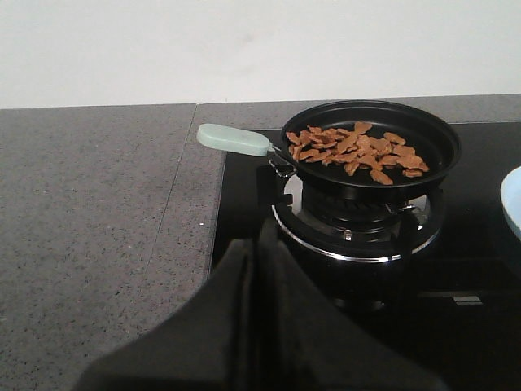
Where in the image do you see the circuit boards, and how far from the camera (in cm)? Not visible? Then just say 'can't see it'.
can't see it
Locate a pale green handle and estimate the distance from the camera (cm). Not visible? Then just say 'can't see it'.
(x=234, y=139), 34.2 cm
